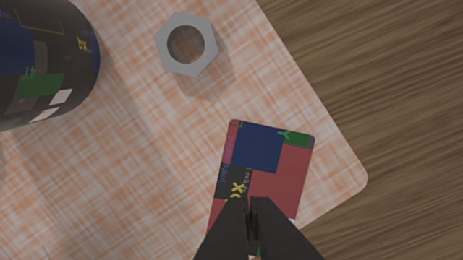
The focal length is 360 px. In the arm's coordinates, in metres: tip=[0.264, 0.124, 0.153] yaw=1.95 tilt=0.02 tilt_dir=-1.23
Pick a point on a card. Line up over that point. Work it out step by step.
Card: pixel (262, 168)
Spot straight below the gripper: (244, 165)
Gap right in the picture ≈ 0.010 m
Gap up in the picture ≈ -0.002 m
Picture right, in the arm's axes = (cos(yaw), sin(yaw)) = (cos(1.95), sin(1.95)) = (-0.370, 0.929)
Picture up, in the arm's axes = (-sin(yaw), cos(yaw)) = (-0.929, -0.370)
Move = gap right × picture right + gap up × picture up = 0.010 × (-0.370, 0.929) + (-0.002) × (-0.929, -0.370) = (-0.002, 0.010) m
New position = tip + move = (0.264, 0.124) + (-0.002, 0.010) = (0.262, 0.134) m
Length of the move = √((-0.002)² + 0.010²) = 0.010 m
Lined up to begin with (within 0.02 m)? 0.010 < 0.02, so yes
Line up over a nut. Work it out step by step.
Nut: pixel (168, 38)
Spot straight below the gripper: (244, 165)
Gap right in the picture ≈ -0.042 m
Gap up in the picture ≈ 0.077 m
Picture right, in the arm's axes = (cos(yaw), sin(yaw)) = (cos(1.95), sin(1.95)) = (-0.370, 0.929)
Picture up, in the arm's axes = (-sin(yaw), cos(yaw)) = (-0.929, -0.370)
Move = gap right × picture right + gap up × picture up = -0.042 × (-0.370, 0.929) + 0.077 × (-0.929, -0.370) = (-0.056, -0.068) m
New position = tip + move = (0.264, 0.124) + (-0.056, -0.068) = (0.208, 0.056) m
Length of the move = √((-0.056)² + (-0.068)²) = 0.088 m
Lined up to begin with (within 0.02 m)? 0.088 ≥ 0.02, so no
